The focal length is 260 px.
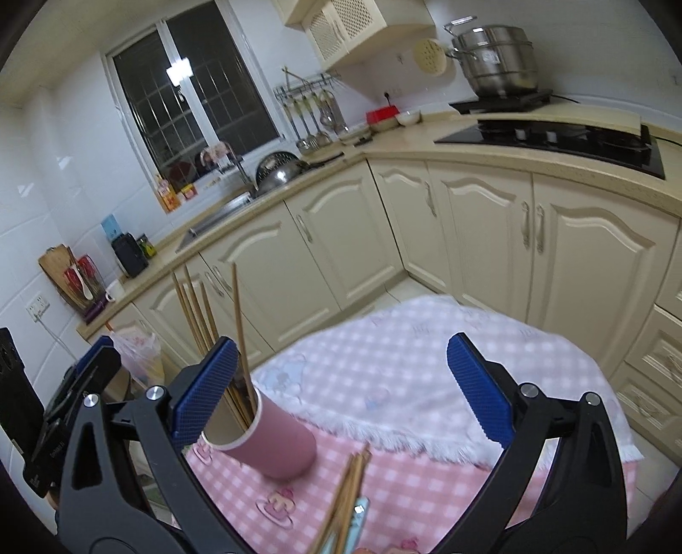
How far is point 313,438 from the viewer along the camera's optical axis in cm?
25.9

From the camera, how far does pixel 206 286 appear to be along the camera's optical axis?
1059 mm

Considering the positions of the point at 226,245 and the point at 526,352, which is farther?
the point at 226,245

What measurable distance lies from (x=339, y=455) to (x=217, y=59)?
6.552ft

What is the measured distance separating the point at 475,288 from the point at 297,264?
790mm

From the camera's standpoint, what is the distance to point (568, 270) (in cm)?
50.2

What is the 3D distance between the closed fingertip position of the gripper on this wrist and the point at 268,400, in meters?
0.15

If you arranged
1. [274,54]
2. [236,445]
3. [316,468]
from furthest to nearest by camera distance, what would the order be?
[274,54] → [316,468] → [236,445]

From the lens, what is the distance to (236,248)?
1068mm

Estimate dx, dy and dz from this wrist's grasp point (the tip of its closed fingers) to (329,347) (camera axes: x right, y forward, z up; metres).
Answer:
(-0.022, 0.251, -0.091)

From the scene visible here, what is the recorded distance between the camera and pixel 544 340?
0.23 meters

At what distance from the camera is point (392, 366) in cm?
31.2

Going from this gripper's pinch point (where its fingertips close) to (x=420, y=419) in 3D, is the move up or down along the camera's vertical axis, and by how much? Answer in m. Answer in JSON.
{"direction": "down", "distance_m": 0.131}

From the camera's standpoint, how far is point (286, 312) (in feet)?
4.20

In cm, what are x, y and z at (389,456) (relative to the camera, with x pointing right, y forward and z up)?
(4.8, 21.5, -20.0)

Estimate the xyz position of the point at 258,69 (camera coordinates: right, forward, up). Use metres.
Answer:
(-0.540, 1.285, 1.235)

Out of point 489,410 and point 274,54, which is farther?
point 274,54

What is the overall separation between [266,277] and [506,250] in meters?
0.98

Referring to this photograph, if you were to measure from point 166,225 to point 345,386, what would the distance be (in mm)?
1582

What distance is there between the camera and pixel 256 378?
375 millimetres

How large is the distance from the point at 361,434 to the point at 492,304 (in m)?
0.87

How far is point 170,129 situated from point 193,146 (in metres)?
0.22

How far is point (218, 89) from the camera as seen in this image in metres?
1.29

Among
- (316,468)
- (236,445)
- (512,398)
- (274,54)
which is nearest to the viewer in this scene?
(512,398)

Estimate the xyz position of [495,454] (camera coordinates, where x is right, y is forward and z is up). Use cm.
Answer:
(14.1, 16.4, -17.8)

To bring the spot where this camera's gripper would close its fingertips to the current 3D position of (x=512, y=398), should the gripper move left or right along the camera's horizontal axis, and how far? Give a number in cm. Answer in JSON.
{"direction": "right", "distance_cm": 5.3}

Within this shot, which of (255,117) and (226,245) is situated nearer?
(226,245)
